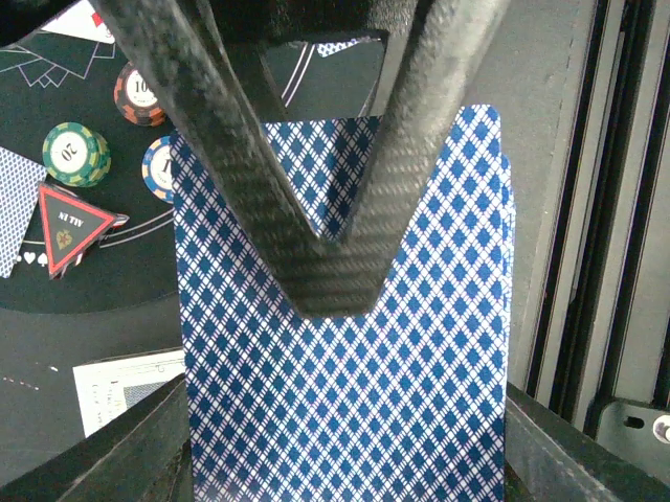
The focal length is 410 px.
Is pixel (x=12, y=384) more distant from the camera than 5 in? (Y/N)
Y
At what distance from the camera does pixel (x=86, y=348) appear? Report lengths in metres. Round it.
0.29 m
